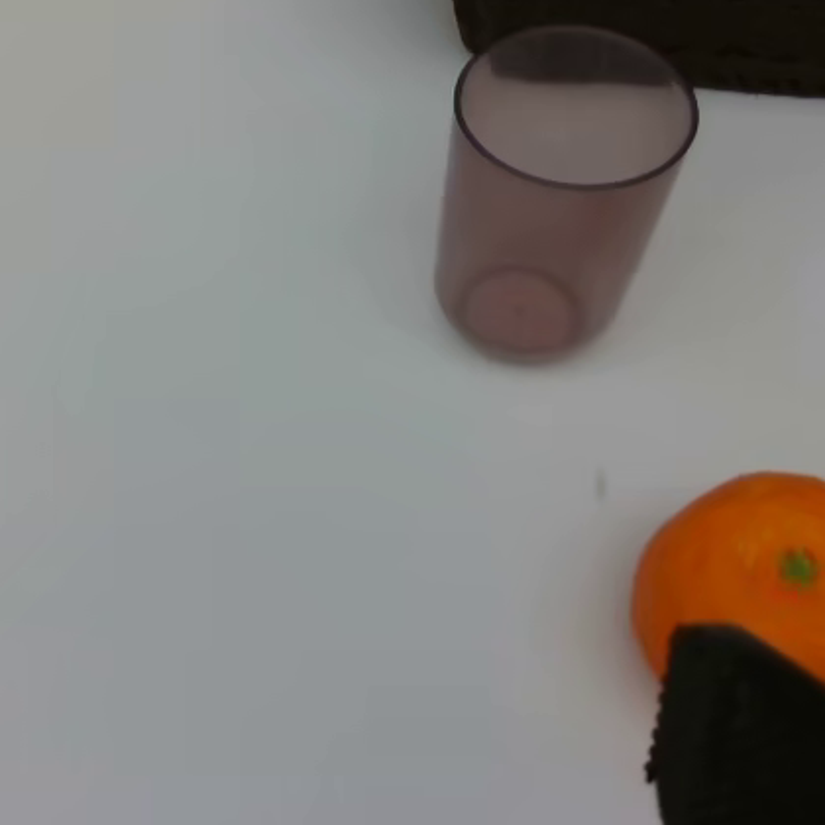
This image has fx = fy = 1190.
1. The orange: nearer than 5 inches to the end effector's fingertips? (yes/no)
no
2. Going 4.4 inches along the direction the fingers point: short of the cup still? (yes/no)
yes
3. Tell me whether the cup is left or right of the end effector.
right
